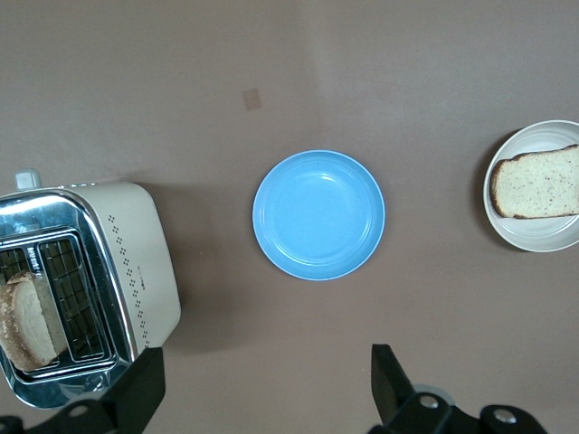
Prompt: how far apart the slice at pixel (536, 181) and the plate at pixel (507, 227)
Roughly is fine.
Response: 8 cm

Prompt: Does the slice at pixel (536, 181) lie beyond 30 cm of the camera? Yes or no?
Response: yes

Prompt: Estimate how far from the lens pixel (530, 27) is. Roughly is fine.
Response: 51 cm

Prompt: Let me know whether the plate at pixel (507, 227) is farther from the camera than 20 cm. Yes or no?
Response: yes

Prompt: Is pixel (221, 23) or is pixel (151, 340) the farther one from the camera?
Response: pixel (221, 23)

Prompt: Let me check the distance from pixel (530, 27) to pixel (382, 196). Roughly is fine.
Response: 33 cm

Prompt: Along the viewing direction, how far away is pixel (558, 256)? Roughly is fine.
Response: 56 cm

